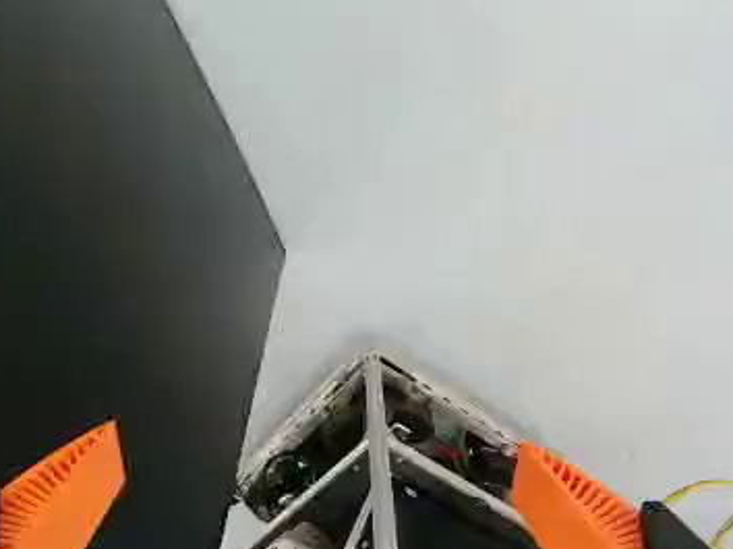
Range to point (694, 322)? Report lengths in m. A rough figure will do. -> Roughly 1.01 m.
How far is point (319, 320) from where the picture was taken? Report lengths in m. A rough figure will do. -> Roughly 0.97 m.
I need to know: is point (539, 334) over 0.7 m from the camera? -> Yes.
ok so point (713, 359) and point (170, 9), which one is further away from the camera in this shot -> Point (713, 359).
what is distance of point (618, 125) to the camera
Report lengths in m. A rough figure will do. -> Roughly 0.84 m.
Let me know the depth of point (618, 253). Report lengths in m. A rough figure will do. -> Roughly 0.94 m.
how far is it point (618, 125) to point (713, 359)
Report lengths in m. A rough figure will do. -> Roughly 0.55 m.
